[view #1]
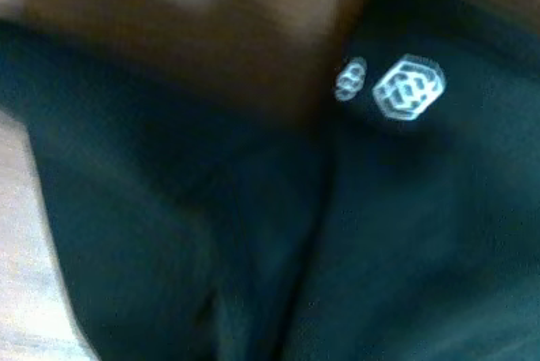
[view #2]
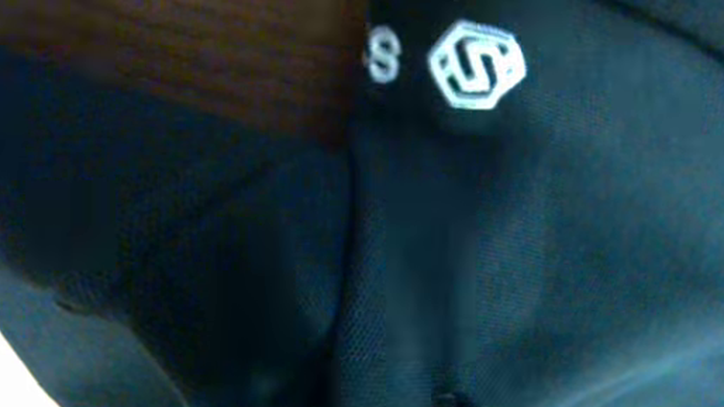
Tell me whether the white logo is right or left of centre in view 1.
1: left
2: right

2: right

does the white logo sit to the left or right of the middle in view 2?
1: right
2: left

1: right

